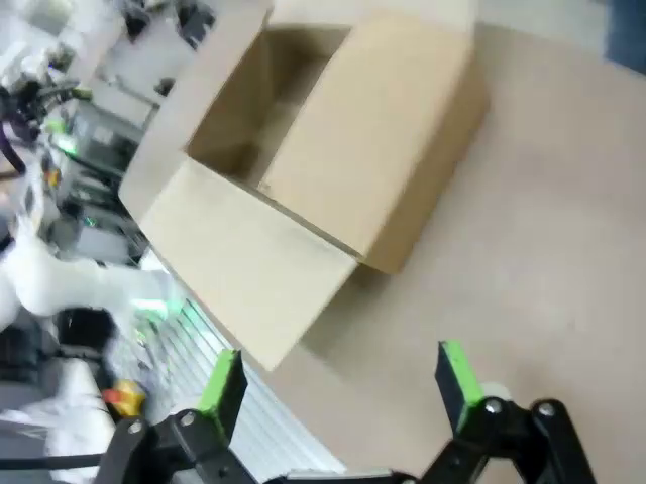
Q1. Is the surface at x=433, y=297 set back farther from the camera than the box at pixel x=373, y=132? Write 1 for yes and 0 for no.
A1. 1

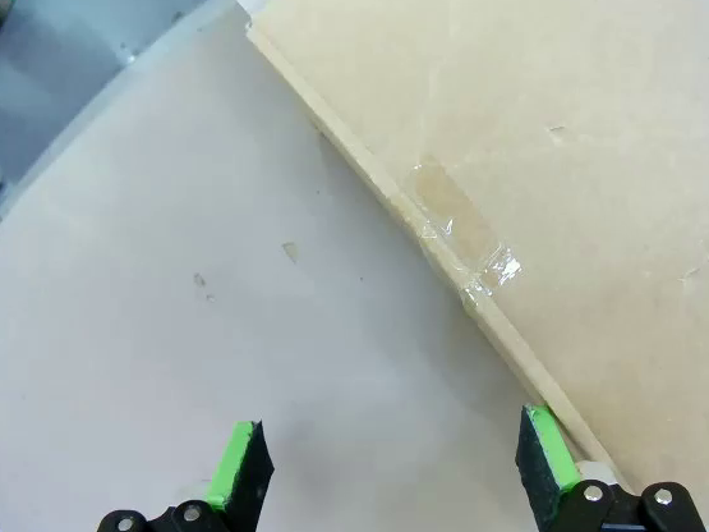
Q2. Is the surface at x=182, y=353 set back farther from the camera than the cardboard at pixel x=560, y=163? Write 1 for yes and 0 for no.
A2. 1

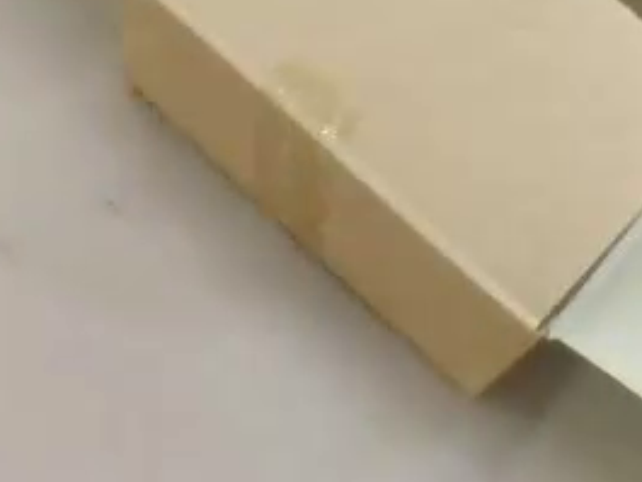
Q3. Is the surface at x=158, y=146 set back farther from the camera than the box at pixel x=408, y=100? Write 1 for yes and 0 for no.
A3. 1

